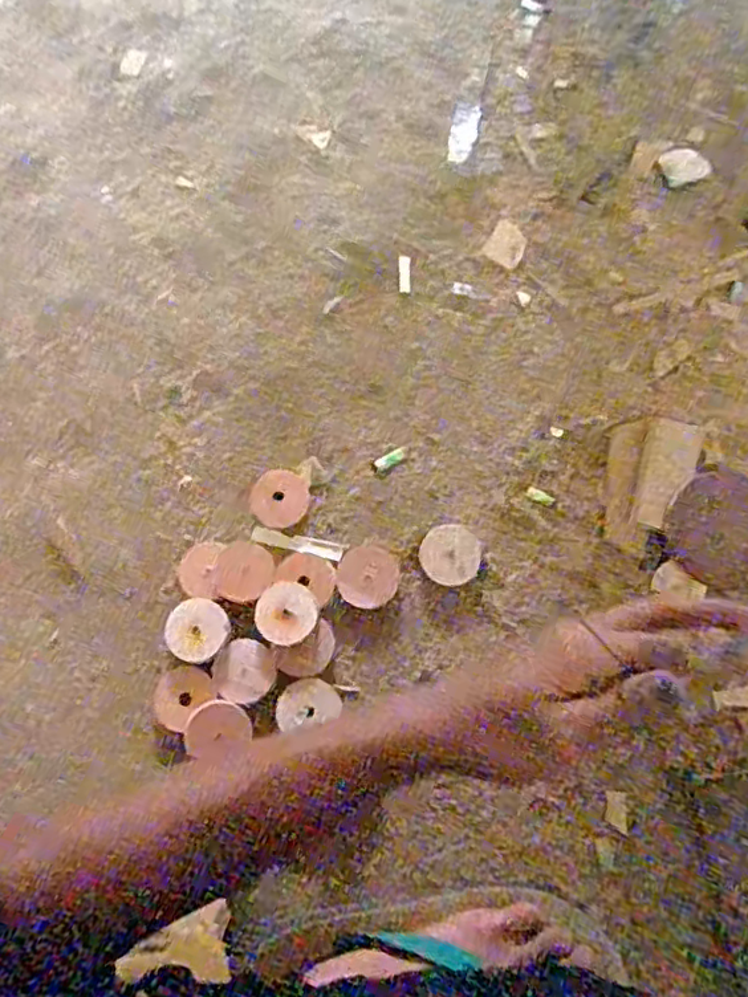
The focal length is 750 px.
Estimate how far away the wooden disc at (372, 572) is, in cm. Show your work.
Edges: (368, 542), (368, 610)
Actual size: about 5.8 cm
Size in pixels = 610 - 542 = 68 px
Distance = focal length * actual size / size in pixels = 750 * 5.8 / 68 = 64.0 cm
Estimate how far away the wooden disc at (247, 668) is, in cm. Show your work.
Edges: (245, 638), (245, 707)
Actual size: about 5.7 cm
Size in pixels = 707 - 638 = 69 px
Distance = focal length * actual size / size in pixels = 750 * 5.7 / 69 = 62.0 cm
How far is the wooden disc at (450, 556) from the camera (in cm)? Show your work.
Edges: (417, 556), (483, 556)
Actual size: about 5.6 cm
Size in pixels = 483 - 417 = 66 px
Distance = focal length * actual size / size in pixels = 750 * 5.6 / 66 = 63.6 cm
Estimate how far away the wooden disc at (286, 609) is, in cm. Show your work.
Edges: (286, 580), (286, 647)
Actual size: about 5.5 cm
Size in pixels = 647 - 580 = 67 px
Distance = focal length * actual size / size in pixels = 750 * 5.5 / 67 = 61.6 cm
